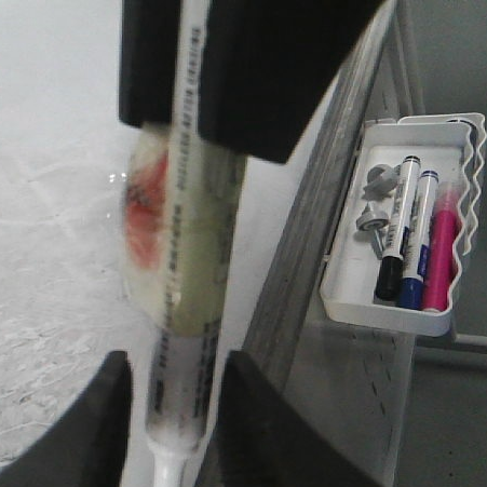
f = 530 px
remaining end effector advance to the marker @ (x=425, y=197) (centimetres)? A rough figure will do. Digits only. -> 33
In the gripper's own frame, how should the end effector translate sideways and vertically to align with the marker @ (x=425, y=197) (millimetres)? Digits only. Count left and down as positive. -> [-212, 52]
